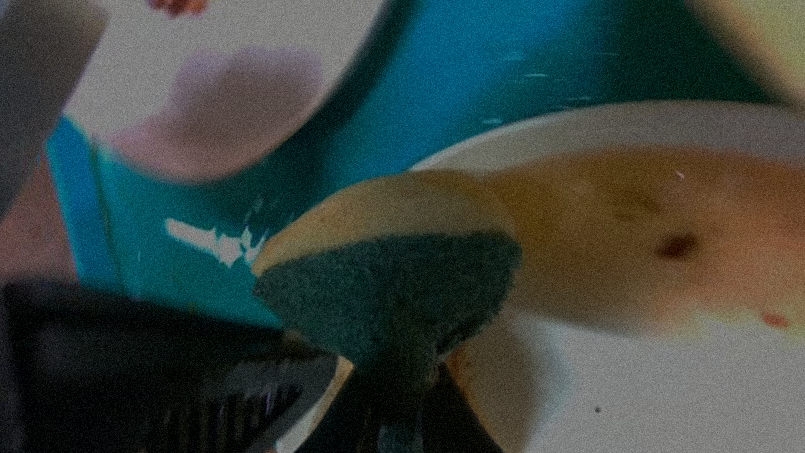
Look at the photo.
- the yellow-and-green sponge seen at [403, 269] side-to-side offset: Right: 1 millimeter.
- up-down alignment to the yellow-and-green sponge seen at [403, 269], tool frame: Up: 36 millimeters.
